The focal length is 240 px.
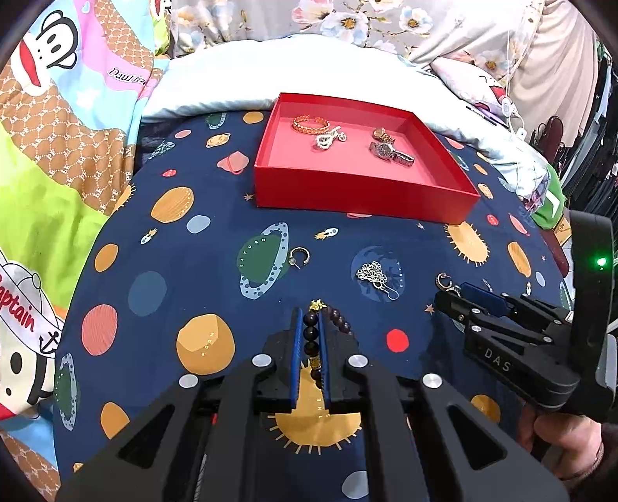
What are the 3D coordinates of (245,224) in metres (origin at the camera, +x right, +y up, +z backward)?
(-0.060, 0.025, -0.221)

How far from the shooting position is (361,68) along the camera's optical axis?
631mm

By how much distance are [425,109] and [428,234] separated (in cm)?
39.4

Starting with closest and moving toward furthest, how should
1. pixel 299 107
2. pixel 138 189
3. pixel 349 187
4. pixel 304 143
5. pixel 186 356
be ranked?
pixel 186 356 < pixel 349 187 < pixel 138 189 < pixel 304 143 < pixel 299 107

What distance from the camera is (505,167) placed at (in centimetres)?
45.0

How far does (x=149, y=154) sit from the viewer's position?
17.24 inches

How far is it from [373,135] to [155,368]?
16.55 inches

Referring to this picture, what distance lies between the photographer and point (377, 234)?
0.23 m

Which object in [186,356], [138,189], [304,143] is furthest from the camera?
[304,143]

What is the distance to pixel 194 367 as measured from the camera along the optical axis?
142 mm

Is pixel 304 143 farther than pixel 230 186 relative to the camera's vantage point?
Yes

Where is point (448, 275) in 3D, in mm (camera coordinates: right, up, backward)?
(139, -24, -210)

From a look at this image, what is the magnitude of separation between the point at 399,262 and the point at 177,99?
46.0 cm

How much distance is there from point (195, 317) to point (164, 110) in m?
0.39

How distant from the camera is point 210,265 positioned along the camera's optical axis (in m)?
0.19

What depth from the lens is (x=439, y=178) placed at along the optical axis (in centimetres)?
29.1

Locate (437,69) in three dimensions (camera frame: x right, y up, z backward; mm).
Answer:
(620, 879, -785)

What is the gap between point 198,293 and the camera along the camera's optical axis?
0.18 metres

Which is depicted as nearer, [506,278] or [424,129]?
[506,278]

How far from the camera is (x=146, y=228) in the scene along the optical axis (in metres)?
0.21

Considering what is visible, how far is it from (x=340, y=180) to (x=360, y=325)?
124 mm

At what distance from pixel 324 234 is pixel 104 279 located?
0.22 meters

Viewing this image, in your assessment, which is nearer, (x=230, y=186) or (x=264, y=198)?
(x=264, y=198)
